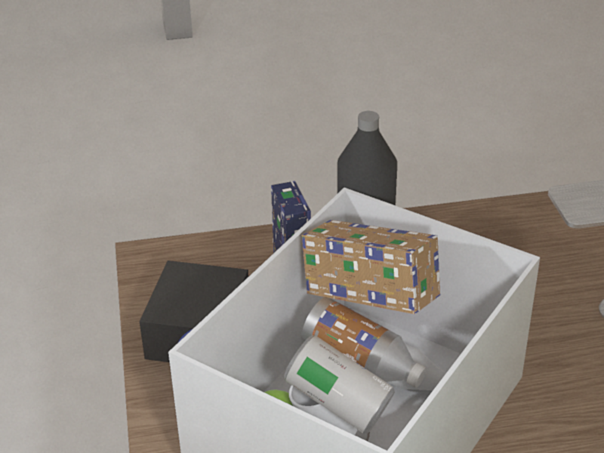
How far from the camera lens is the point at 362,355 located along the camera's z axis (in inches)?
54.54

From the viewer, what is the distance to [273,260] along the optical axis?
142.0 centimetres

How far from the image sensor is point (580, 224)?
1.467 meters

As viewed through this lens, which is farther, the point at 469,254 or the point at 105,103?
the point at 105,103

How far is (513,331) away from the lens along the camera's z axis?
1.423 m

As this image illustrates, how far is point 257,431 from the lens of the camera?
1.264 metres

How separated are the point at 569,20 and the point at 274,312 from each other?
266.1cm

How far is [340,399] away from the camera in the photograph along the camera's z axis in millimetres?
1274

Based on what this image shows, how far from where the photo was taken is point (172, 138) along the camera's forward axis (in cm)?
322.2

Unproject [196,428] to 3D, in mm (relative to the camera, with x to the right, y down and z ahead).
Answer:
(-130, 250, 1336)

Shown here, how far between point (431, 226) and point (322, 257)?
0.547ft

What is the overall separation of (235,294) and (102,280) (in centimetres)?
140.1

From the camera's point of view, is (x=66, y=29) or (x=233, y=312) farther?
(x=66, y=29)

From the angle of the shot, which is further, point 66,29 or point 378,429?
point 66,29

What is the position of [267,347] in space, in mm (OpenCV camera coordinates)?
(-47, 167, 1490)

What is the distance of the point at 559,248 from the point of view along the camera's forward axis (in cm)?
178.1

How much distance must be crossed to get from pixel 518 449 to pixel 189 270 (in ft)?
1.792
